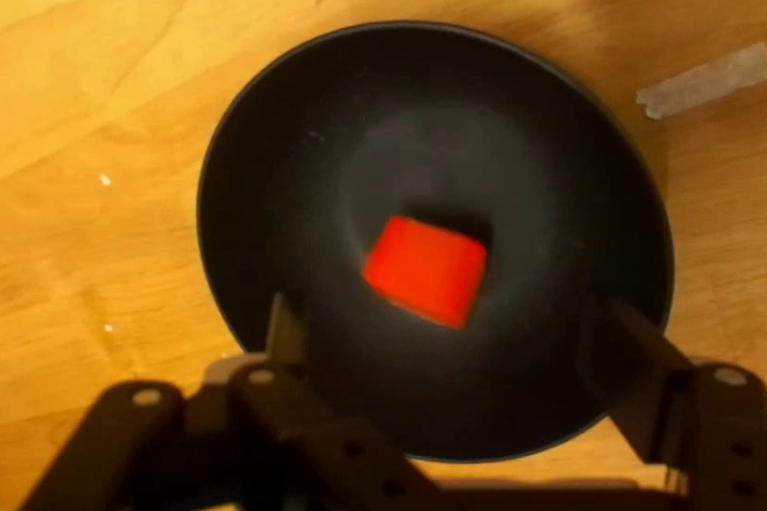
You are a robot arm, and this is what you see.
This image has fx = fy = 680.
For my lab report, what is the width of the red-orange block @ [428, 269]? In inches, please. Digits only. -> 1.7
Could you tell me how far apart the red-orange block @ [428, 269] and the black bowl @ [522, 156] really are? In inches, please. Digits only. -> 2.5
